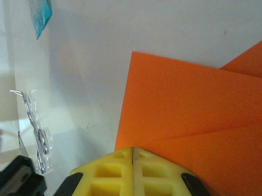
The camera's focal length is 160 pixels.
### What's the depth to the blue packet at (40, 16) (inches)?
about 8.9 inches

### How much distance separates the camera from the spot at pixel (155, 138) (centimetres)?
about 8.3 centimetres

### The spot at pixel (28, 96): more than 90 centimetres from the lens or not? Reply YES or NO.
NO

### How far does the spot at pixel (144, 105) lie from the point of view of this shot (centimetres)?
about 8.7 centimetres

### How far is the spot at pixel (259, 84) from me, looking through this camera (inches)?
about 2.0 inches

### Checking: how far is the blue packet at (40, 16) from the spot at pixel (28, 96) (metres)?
about 0.241 metres

